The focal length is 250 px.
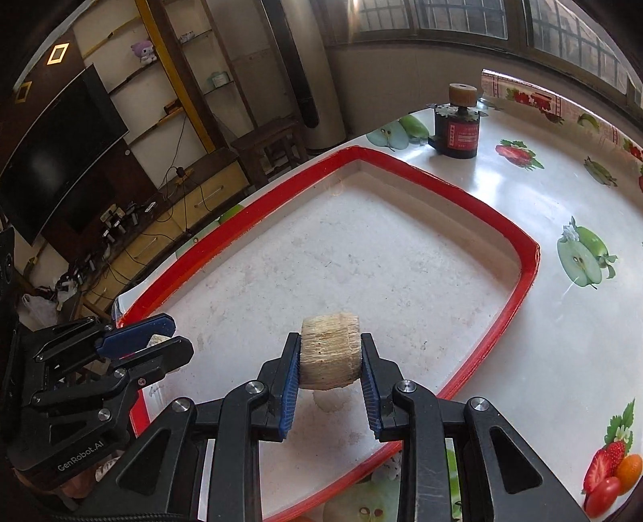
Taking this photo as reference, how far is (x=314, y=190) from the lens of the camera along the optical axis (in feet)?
0.779

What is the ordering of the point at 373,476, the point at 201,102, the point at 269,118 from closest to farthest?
the point at 373,476 < the point at 201,102 < the point at 269,118

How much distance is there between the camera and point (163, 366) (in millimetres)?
107

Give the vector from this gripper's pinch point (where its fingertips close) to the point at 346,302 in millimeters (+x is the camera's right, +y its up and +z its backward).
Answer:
(11, 19, -38)

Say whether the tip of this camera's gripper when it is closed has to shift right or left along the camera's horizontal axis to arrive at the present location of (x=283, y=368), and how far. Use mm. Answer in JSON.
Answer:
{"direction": "left", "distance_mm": 18}

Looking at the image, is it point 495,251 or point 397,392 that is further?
point 495,251

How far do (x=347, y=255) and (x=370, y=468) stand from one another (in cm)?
14.6

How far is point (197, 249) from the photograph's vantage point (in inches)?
7.79

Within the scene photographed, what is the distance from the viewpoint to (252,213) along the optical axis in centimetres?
21.3

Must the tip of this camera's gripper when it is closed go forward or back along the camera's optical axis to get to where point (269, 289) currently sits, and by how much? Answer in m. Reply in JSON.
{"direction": "forward", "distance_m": 0.059}

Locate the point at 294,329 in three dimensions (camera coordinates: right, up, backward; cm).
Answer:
(-2.2, -3.6, -16.5)

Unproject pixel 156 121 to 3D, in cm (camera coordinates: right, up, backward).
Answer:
(-123.9, 112.8, -120.2)

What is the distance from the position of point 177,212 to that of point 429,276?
5.434 ft

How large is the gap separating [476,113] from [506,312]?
0.793 ft

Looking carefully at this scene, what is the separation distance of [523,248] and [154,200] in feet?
6.633

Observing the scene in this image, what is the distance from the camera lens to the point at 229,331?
0.175m

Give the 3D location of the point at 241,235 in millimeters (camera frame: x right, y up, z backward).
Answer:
(-79, 37, -217)

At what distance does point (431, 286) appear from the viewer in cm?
16.0

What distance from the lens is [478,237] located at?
171 mm

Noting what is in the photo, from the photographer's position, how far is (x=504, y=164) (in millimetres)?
224

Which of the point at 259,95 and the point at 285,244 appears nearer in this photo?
the point at 285,244

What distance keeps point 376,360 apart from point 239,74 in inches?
78.19

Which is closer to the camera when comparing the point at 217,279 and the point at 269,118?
the point at 217,279

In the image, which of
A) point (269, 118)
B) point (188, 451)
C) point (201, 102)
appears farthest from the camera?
point (269, 118)

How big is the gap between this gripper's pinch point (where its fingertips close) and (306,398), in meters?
0.041

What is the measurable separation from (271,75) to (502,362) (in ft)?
6.720

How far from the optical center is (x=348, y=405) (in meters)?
0.130
